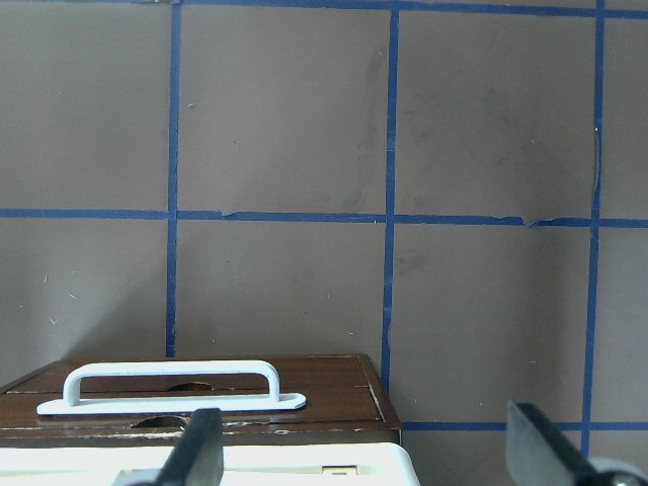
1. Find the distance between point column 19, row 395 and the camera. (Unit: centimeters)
39.9 cm.
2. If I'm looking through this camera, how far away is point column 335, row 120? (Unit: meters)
0.518 m.
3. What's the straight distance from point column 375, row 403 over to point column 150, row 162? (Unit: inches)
13.6 in.
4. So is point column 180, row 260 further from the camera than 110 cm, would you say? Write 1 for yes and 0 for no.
0
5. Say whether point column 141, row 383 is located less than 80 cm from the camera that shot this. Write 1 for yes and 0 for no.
1
